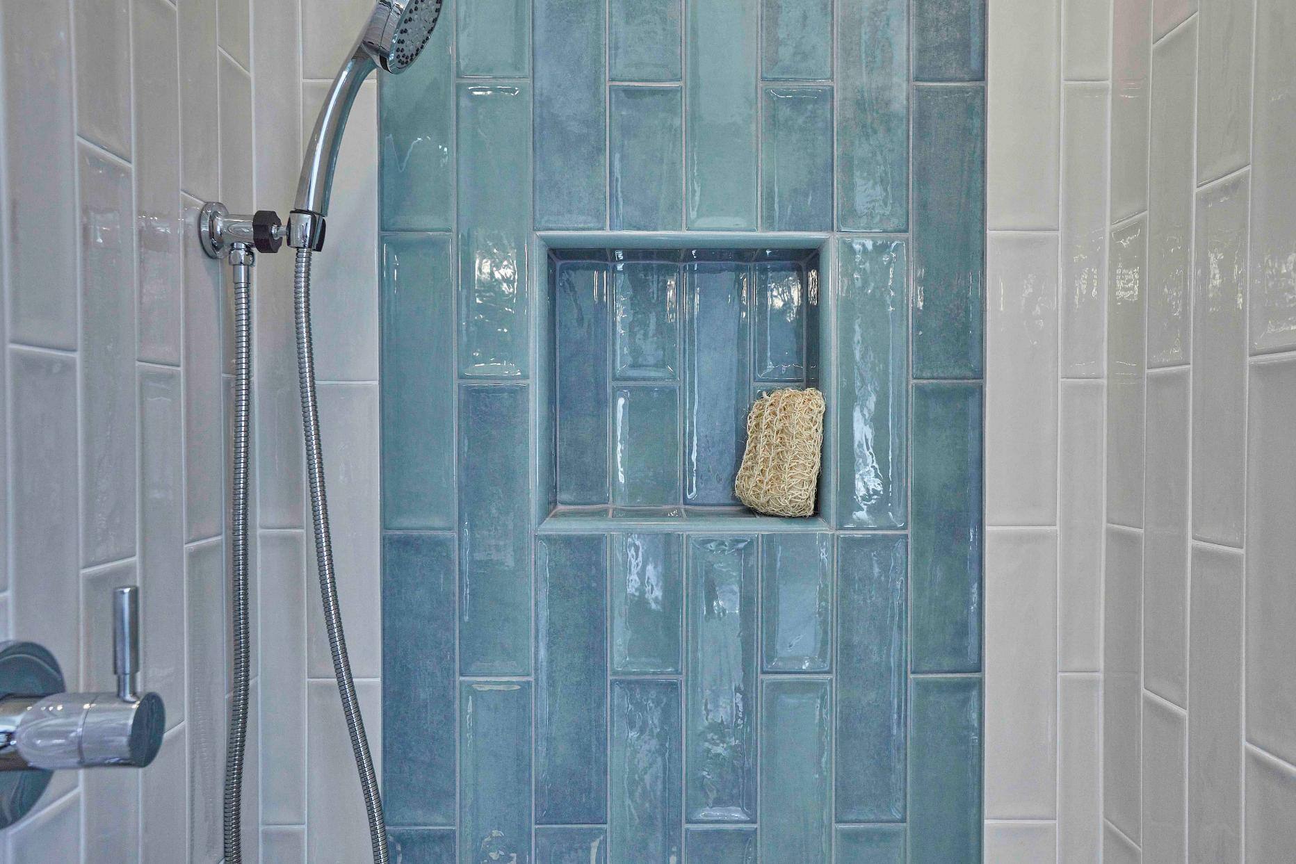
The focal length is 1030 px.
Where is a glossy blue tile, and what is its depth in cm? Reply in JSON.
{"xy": [418, 382], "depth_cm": 101.7}
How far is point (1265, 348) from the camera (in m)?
0.774
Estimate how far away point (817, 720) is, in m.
1.019
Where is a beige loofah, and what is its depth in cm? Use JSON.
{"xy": [781, 454], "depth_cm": 103.8}
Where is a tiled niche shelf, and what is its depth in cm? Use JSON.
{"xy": [670, 373], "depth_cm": 111.5}
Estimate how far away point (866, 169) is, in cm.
101.7
